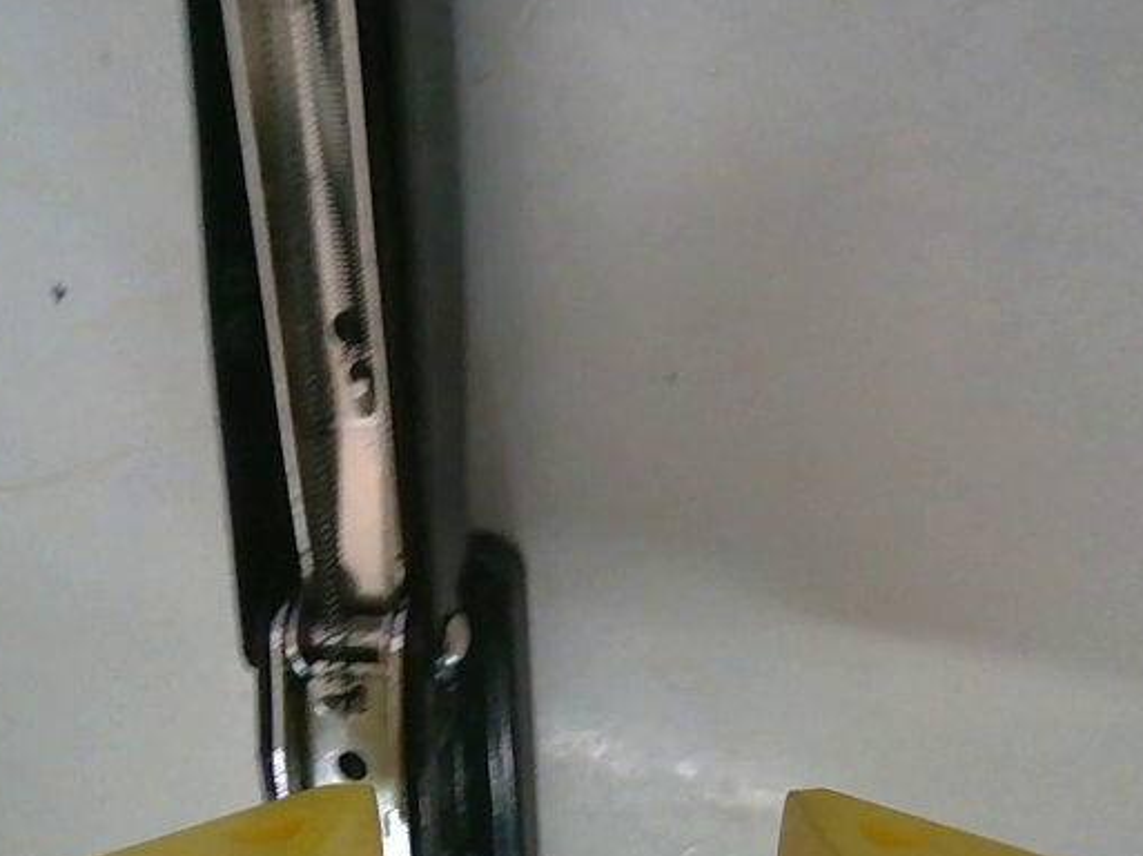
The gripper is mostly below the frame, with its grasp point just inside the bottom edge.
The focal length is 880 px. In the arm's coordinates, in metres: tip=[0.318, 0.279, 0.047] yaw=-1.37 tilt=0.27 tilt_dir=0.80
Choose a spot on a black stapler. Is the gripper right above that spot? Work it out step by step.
Black stapler: at (355, 426)
Where the gripper would land: (614, 697)
Gap right in the image ~ -0.026 m
Gap up in the image ~ 0.041 m
Image right, in the arm's axes = (cos(yaw), sin(yaw)) = (cos(-1.37), sin(-1.37)) = (0.199, -0.980)
Image up, in the arm's axes = (-sin(yaw), cos(yaw)) = (0.980, 0.199)
Move = gap right * image right + gap up * image up = -0.026 * (0.199, -0.980) + 0.041 * (0.980, 0.199) = (0.035, 0.034) m
Target = tip + move = (0.318, 0.279) + (0.035, 0.034) = (0.353, 0.313) m
Distance to move = sqrt(0.035**2 + 0.034**2) = 0.049 m
Lined up (within 0.02 m)? 0.049 >= 0.02, so no
